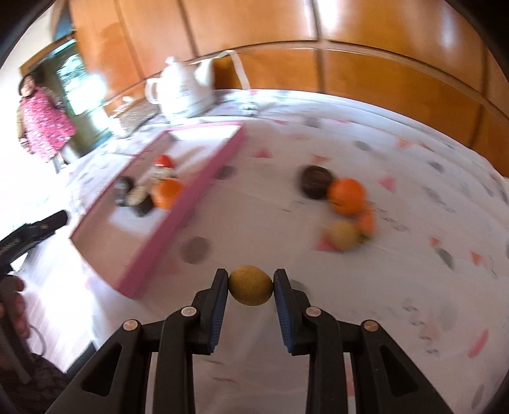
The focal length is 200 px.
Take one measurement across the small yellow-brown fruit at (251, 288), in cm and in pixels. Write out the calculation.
Physical size ≈ 2.5 cm
Edges: (251, 265), (251, 306)
Size in the image = 306 - 265 = 41 px
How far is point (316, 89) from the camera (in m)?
0.358
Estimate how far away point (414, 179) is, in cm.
19.9
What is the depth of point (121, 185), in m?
0.247
